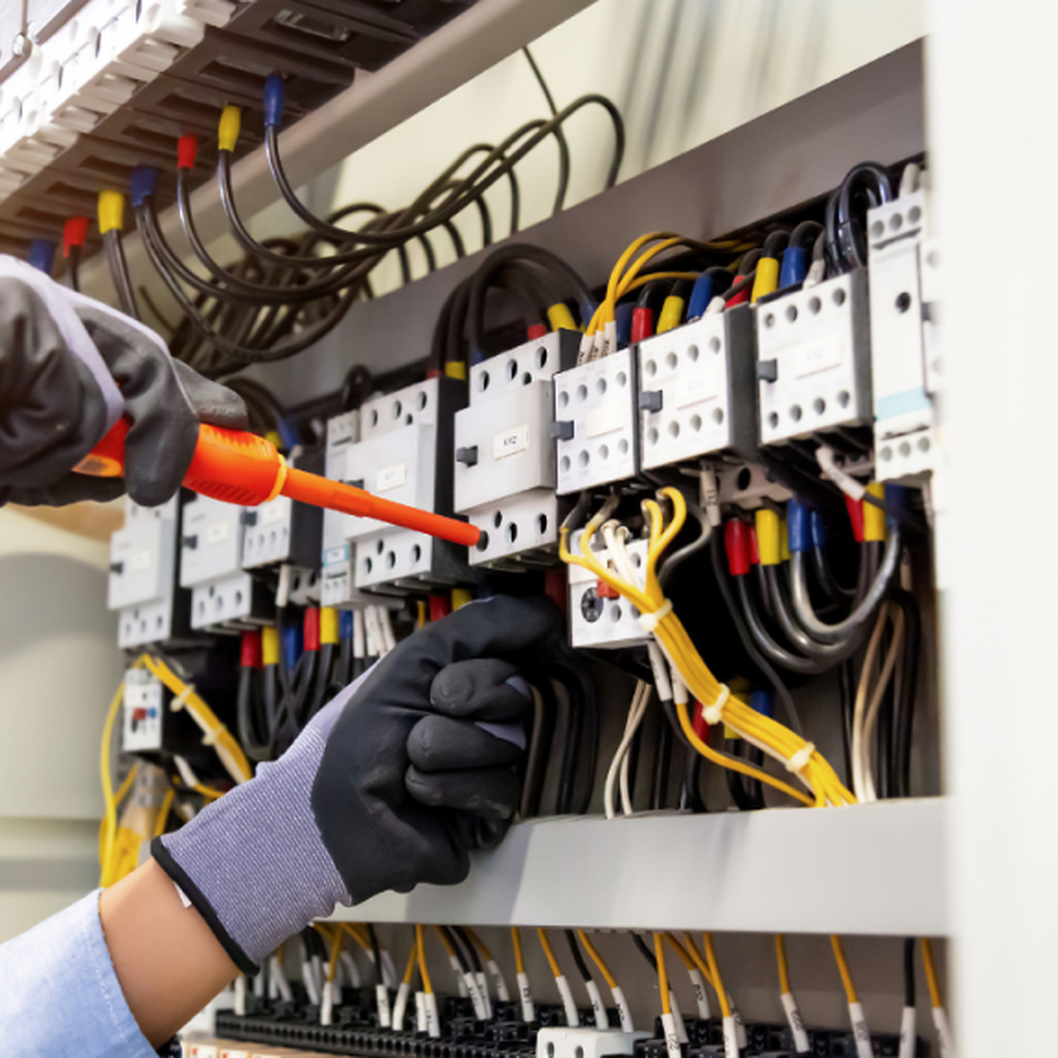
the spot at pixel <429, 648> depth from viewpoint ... 0.770 metres
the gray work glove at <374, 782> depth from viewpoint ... 0.749 metres
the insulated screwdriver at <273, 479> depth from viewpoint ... 0.742 metres
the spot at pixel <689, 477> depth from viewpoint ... 0.742 metres
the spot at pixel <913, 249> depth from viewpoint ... 0.669 metres
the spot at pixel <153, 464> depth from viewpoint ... 0.716 metres
